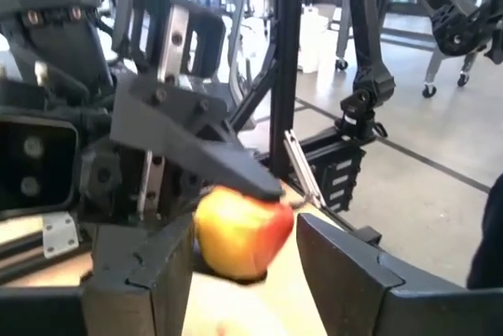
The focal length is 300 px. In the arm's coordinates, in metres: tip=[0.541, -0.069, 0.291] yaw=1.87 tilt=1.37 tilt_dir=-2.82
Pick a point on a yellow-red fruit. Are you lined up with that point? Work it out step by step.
Yellow-red fruit: at (241, 236)
Where the gripper would land if it went straight down: (244, 224)
Offset right in the picture ≈ -0.002 m
Offset up in the picture ≈ -0.018 m
Picture right, in the arm's axes = (cos(yaw), sin(yaw)) = (cos(1.87), sin(1.87)) = (-0.295, 0.956)
Picture up, in the arm's axes = (-sin(yaw), cos(yaw)) = (-0.956, -0.295)
Move = offset right × picture right + offset up × picture up = -0.002 × (-0.295, 0.956) + (-0.018) × (-0.956, -0.295) = (0.018, 0.003) m
Target = tip + move = (0.541, -0.069) + (0.018, 0.003) = (0.559, -0.066) m
Distance to move = √(0.018² + 0.003²) = 0.018 m
Lined up (within 0.02 m)? 0.018 < 0.02, so yes
